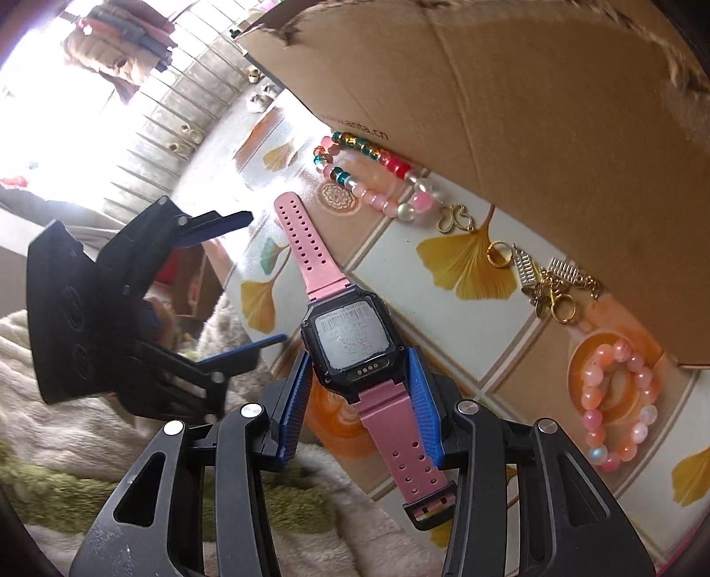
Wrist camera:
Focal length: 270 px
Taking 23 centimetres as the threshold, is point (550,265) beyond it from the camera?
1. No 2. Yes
1

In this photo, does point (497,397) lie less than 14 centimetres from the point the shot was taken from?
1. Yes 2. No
1

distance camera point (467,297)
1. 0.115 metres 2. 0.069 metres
1

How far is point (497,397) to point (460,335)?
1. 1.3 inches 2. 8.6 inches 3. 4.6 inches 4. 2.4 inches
1

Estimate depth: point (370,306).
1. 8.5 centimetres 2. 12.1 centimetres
2

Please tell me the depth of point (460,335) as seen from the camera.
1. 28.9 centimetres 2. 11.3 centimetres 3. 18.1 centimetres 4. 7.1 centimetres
2

